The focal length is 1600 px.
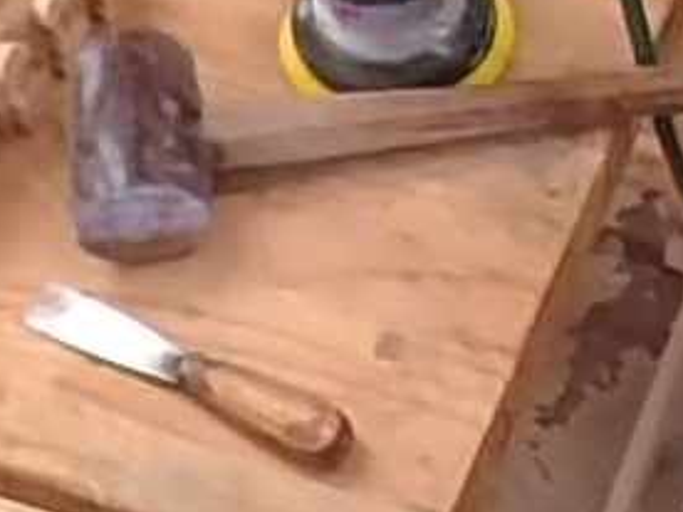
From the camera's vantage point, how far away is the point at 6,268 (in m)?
0.80

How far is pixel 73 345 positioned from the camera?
2.502 feet

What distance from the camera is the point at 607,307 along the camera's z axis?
167.0cm

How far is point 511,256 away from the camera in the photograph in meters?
0.76

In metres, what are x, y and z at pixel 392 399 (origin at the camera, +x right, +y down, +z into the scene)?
(0.023, 0.064, 0.722)

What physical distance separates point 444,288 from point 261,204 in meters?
0.10

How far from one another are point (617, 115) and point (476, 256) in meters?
0.10

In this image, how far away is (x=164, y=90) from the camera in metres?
0.76

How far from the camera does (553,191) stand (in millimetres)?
777

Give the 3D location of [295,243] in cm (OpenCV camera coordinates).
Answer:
(-2.1, -0.6, 78.0)

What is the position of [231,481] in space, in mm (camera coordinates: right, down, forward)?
(-47, 98, 712)

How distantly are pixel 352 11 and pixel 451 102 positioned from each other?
6.6 cm

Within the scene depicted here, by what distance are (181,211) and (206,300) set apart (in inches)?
1.79

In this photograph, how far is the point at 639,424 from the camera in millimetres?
1573

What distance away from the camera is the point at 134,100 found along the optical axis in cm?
75.2

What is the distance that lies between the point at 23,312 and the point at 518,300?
9.13 inches

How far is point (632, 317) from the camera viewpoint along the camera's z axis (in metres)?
1.66

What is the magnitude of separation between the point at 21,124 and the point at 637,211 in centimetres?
98.7
